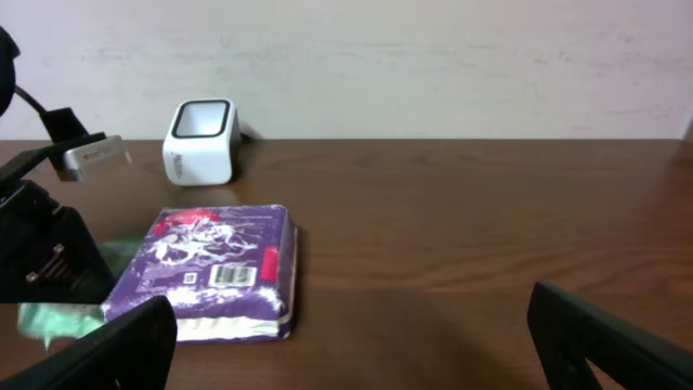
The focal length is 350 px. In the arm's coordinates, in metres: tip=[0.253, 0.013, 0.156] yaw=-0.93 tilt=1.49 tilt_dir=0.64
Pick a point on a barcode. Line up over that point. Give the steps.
Barcode: pixel (232, 275)
Going straight down, the gripper lands: below the image
Error right in the image ≈ -0.083 m
Error up in the image ≈ 0.125 m
Image right, in the arm's axes = (cos(yaw), sin(yaw)) = (cos(-0.93), sin(-0.93)) = (0.598, -0.802)
Image up, in the arm's axes = (-sin(yaw), cos(yaw)) = (0.802, 0.598)
Move = error right × image right + error up × image up = -0.083 × (0.598, -0.802) + 0.125 × (0.802, 0.598) = (0.051, 0.141) m
Goal = tip + move = (0.253, 0.013) + (0.051, 0.141) = (0.304, 0.154) m
Distance to move = √(0.051² + 0.141²) = 0.150 m
Lined up before the move (within 0.02 m)? 0.150 ≥ 0.02, so no
